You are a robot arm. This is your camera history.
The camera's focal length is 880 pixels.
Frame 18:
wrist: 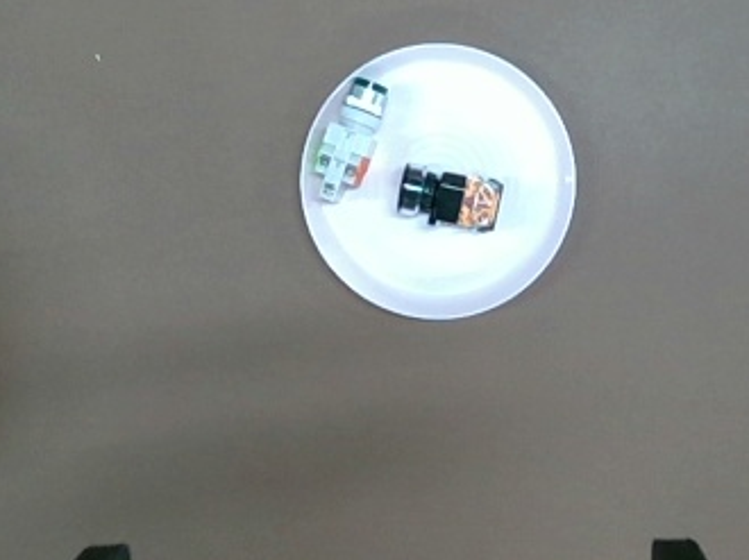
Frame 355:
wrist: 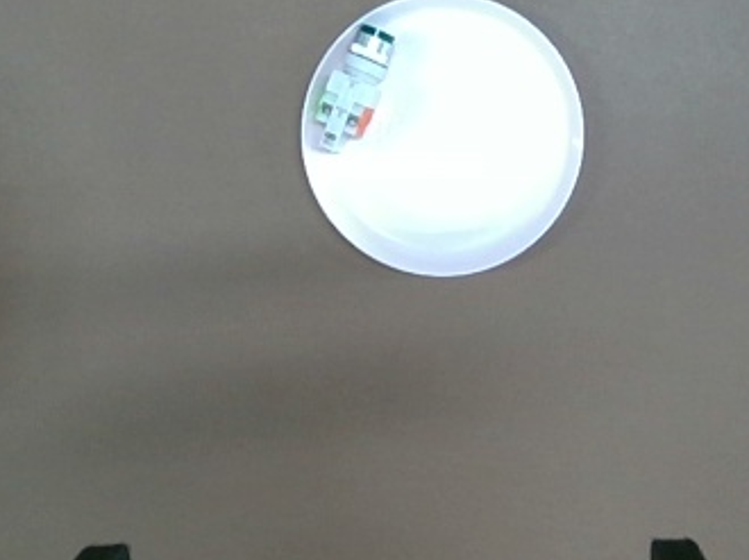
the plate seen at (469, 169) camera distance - 59.2 centimetres
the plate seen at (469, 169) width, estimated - 18.4 centimetres
